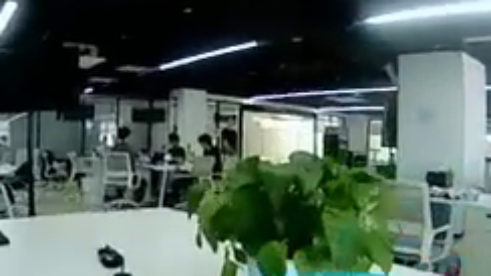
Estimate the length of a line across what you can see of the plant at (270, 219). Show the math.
Actual size ≈ 31.5 cm
Edge pixels: (198, 229), (382, 206)
Size in the image = sqrt((382 - 198)^2 + (229 - 206)^2) = 185 px
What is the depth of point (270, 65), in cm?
560.0
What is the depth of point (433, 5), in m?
3.26
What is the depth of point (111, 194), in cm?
641.8
